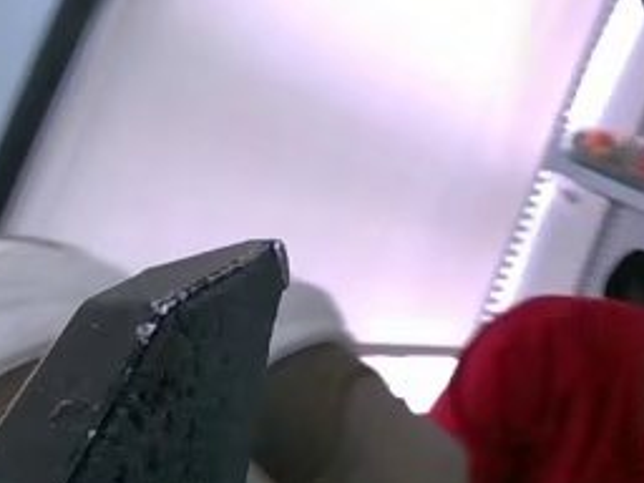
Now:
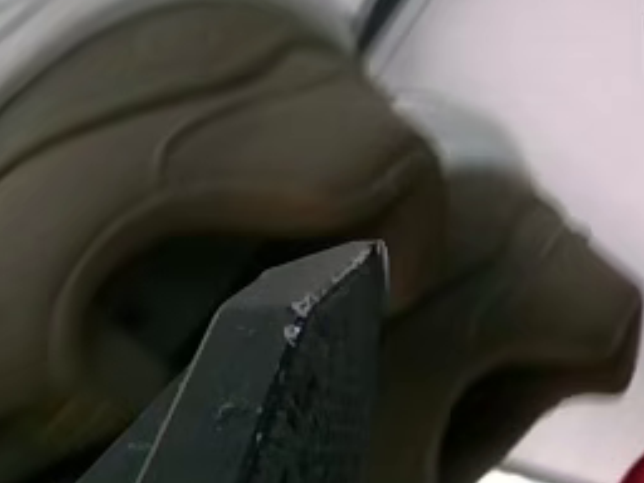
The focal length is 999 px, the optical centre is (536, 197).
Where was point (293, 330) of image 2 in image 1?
on the gripper
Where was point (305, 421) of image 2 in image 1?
on the gripper
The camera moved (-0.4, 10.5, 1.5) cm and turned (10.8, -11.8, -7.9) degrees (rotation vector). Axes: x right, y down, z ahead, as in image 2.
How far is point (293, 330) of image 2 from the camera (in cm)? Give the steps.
Match in image 1: it moves with the camera, so can't triangulate
Estimated depth ≈ 7.6 cm
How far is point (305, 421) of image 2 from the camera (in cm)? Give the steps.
Match in image 1: it moves with the camera, so can't triangulate
Estimated depth ≈ 7.6 cm
